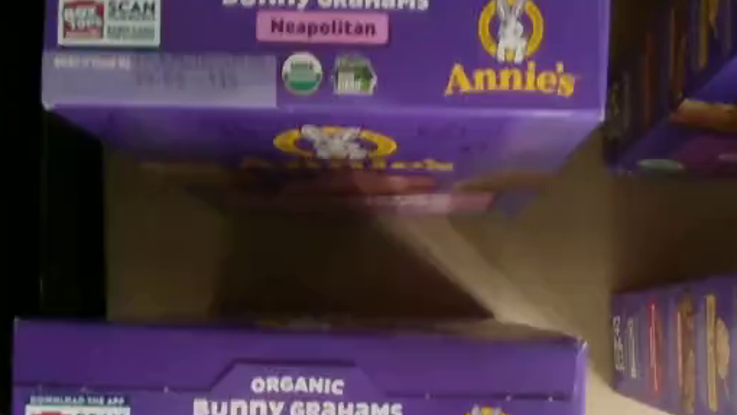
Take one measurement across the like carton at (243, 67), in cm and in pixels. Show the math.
Actual size ≈ 13.5 cm
Edge pixels: (43, 63), (604, 75)
Apparent size = √((604 − 43)² + (75 − 63)²) = 561 px
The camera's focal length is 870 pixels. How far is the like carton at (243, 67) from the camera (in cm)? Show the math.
Distance from the camera = focal length × actual size ÷ apparent size = 870 × 13.5 ÷ 561 = 20.9 cm
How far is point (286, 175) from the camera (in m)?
0.287
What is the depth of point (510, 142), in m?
0.238
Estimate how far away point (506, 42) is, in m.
0.211
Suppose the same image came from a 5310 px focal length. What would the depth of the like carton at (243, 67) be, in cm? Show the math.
Distance from the camera = focal length × actual size ÷ apparent size = 5310 × 13.5 ÷ 561 = 127.8 cm
